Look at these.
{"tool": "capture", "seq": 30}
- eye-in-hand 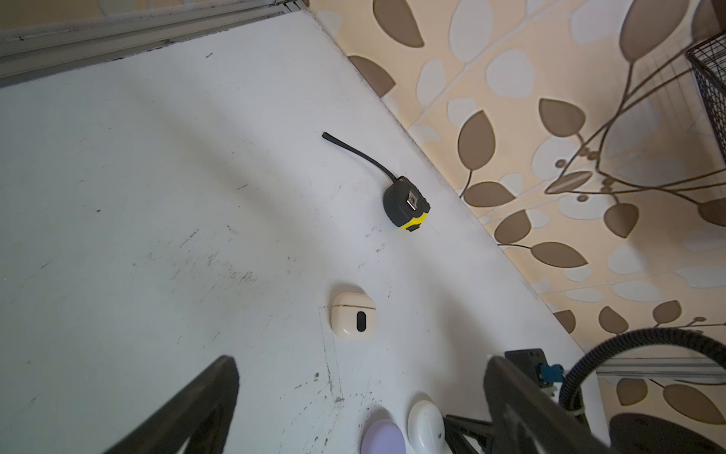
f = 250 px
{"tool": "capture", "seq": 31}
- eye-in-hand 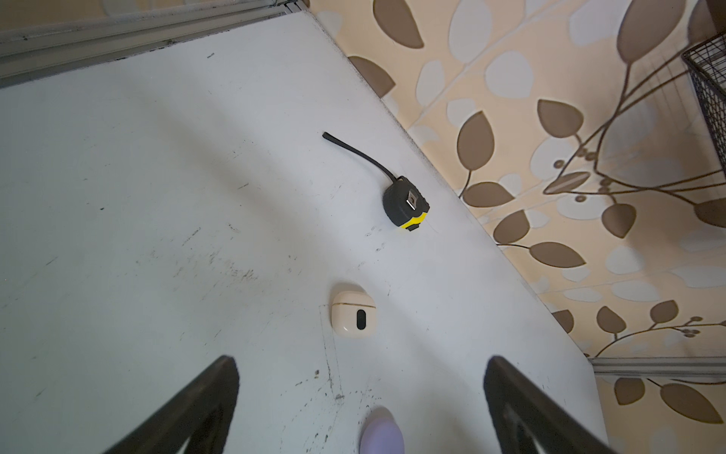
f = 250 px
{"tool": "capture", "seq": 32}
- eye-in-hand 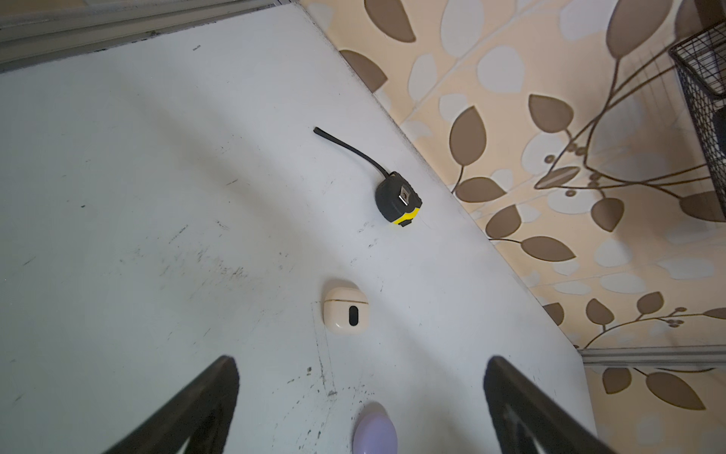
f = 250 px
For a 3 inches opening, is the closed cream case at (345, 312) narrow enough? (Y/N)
Y
